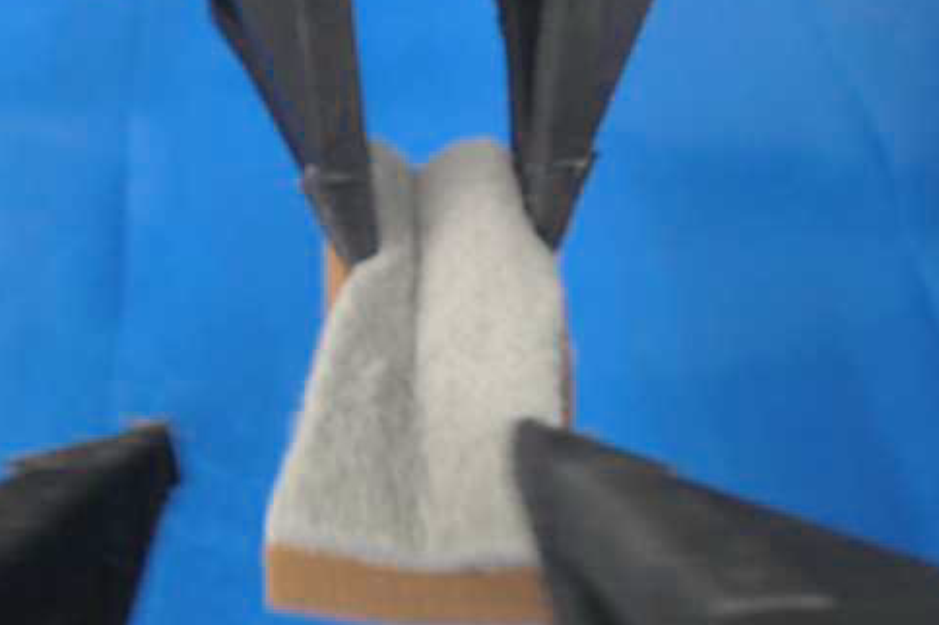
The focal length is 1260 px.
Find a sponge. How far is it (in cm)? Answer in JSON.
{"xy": [425, 420], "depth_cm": 23.4}
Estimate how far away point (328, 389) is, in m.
0.235
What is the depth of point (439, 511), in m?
0.223
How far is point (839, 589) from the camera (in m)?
0.085
